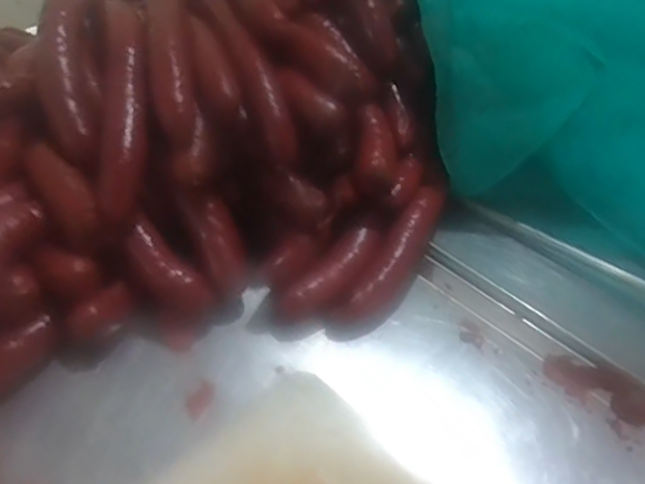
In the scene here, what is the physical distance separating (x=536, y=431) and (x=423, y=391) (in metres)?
0.094

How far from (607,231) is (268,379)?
1.198 feet

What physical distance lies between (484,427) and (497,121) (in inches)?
11.72

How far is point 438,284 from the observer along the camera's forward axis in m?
0.551

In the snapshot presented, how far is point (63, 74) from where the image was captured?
518mm

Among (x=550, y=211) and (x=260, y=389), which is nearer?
(x=260, y=389)

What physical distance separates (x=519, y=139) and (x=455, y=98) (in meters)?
0.079

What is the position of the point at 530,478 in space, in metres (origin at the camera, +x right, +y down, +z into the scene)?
(0.160, 0.182, 0.436)

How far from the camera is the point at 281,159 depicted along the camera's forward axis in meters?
0.517

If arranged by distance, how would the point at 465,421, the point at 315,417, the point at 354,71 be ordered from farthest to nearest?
the point at 354,71
the point at 465,421
the point at 315,417

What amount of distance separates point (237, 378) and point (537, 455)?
24.7 cm

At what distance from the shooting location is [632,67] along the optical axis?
0.572 meters

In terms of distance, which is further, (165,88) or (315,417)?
(165,88)

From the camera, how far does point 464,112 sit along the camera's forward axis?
57.0cm

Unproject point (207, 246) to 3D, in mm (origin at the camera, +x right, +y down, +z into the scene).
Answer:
(-101, 4, 511)

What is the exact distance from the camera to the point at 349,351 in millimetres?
502

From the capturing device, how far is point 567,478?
1.412ft

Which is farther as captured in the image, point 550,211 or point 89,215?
point 550,211

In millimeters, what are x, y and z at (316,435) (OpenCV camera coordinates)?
(-4, 140, 415)

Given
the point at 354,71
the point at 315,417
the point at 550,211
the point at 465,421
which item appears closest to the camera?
the point at 315,417

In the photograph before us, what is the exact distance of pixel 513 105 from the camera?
567 millimetres

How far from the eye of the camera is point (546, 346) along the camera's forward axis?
497 mm

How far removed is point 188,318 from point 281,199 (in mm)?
134
